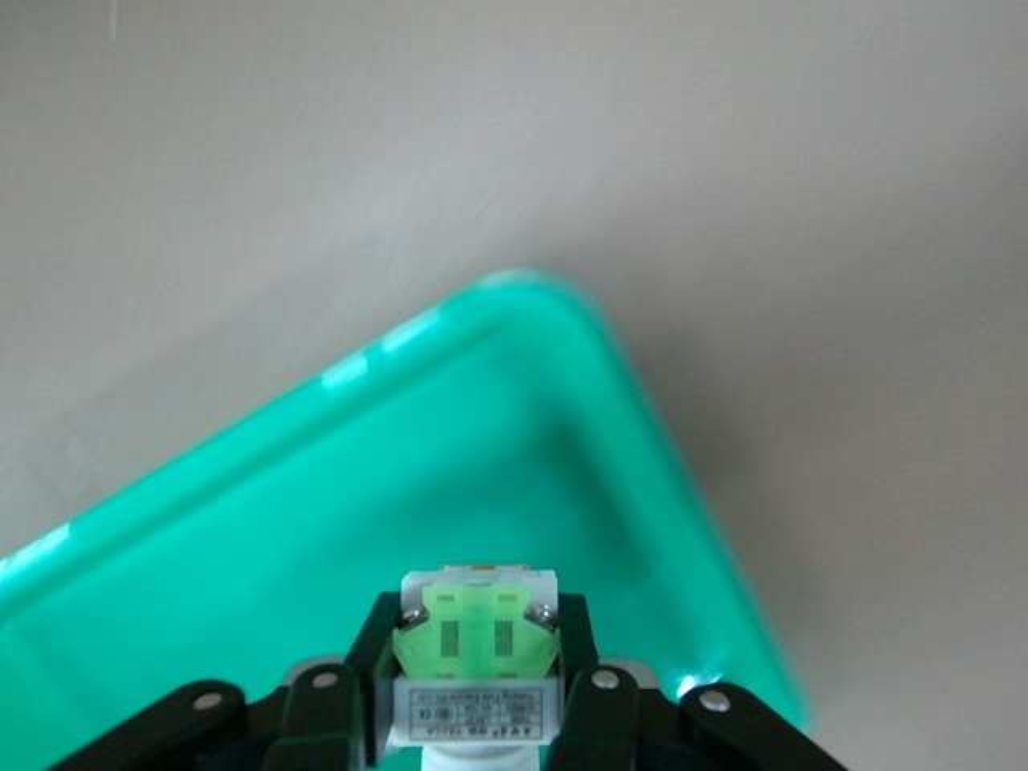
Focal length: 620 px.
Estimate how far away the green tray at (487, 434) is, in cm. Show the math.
Physical span ≈ 26.9 cm
Edge pixels: (46, 535), (698, 495)
Span in pixels = √((698 - 46)² + (535 - 495)²) = 653 px
Depth = focal length · physical span / span in pixels = 620 · 26.9 / 653 = 25.5 cm
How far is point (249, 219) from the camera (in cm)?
25.0
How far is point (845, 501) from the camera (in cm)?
28.5
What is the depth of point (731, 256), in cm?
25.8
